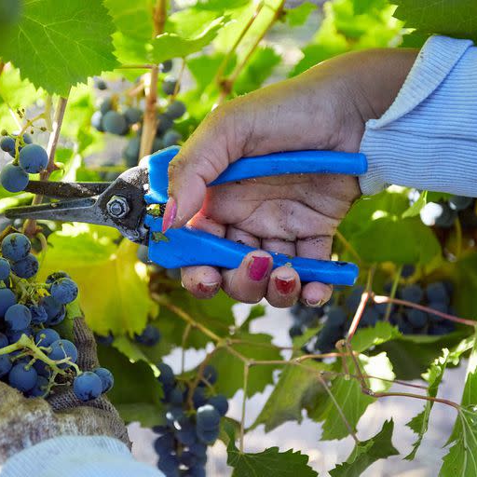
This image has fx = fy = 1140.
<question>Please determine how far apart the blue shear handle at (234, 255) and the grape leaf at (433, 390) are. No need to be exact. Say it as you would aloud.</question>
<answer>Thirteen centimetres</answer>
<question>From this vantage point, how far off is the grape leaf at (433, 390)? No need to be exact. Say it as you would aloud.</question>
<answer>Sixty centimetres</answer>
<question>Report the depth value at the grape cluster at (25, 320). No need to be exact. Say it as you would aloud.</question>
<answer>Fifty-two centimetres</answer>
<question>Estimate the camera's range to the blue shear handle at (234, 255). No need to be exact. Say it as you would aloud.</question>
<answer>Sixty centimetres</answer>
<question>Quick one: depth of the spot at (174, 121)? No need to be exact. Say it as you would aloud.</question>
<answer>Seventy-four centimetres</answer>
